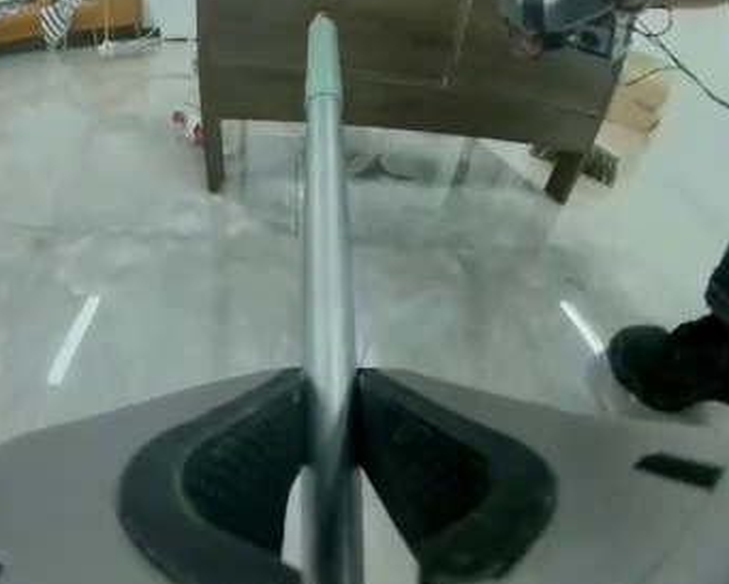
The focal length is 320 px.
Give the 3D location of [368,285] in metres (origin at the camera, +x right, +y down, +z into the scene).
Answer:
(0.006, -0.008, 0.407)

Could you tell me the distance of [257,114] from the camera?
0.413 metres

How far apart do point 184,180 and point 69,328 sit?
326mm

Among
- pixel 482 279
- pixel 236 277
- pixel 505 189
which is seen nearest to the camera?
pixel 236 277

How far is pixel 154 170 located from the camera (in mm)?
494

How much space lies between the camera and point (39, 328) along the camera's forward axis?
0.840 feet

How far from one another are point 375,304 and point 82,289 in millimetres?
350

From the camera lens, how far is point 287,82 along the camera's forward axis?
38.7 centimetres

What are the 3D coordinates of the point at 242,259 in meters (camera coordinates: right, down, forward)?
(-0.155, -0.037, 0.394)

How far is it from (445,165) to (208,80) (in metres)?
0.546

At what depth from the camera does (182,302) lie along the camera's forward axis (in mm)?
331

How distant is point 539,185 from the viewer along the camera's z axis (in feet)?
2.412

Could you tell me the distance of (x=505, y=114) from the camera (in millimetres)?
496

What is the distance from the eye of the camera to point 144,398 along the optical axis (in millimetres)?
256

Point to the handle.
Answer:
(321,193)

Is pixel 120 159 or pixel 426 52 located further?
pixel 120 159

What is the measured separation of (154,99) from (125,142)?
372 millimetres
